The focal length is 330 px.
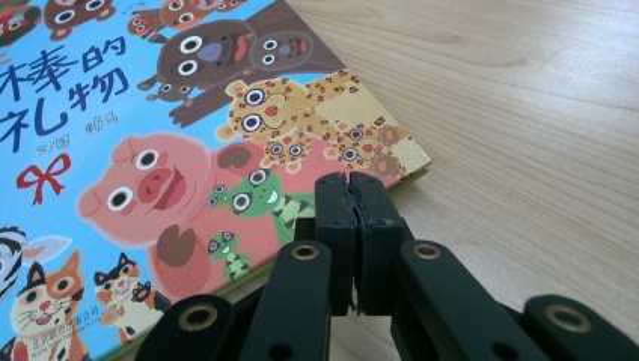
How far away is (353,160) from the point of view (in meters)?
0.116

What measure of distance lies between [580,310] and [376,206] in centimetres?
4.2

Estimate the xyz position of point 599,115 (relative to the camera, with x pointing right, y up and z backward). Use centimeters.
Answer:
(11.7, 2.7, -13.6)

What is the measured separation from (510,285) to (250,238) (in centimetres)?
8.9

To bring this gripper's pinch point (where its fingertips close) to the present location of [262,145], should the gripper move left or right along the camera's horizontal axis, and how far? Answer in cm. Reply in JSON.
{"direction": "left", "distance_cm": 3.1}

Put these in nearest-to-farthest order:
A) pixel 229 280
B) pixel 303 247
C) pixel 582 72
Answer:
pixel 303 247
pixel 229 280
pixel 582 72

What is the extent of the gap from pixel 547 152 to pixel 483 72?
0.049m

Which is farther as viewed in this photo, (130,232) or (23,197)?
(23,197)

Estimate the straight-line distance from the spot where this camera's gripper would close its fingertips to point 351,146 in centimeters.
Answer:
2.0

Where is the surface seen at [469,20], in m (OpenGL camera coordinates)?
(0.080, 0.085, -0.173)

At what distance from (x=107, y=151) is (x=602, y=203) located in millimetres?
200

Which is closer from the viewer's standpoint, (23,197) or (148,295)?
(148,295)

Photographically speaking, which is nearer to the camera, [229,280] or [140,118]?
[229,280]

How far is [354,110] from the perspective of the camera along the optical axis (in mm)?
131

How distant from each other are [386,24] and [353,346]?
161 mm

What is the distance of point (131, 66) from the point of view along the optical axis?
17.5 centimetres

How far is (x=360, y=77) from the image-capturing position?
166mm

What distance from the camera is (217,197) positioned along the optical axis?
0.115 metres

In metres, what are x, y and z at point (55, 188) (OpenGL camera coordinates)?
(-0.109, -0.004, -0.134)

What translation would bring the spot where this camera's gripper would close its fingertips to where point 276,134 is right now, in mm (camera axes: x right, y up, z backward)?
(-26, 25, -18)

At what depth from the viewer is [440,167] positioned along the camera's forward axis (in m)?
0.136

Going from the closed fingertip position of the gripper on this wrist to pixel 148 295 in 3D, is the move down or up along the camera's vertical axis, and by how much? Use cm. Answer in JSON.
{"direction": "down", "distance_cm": 2.8}

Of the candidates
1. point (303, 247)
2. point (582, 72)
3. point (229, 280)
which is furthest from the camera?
point (582, 72)

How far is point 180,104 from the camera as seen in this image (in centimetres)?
15.5

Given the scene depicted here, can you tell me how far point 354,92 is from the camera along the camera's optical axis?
0.453 ft

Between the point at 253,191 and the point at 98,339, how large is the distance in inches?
2.43

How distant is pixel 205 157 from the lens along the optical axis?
0.425 feet
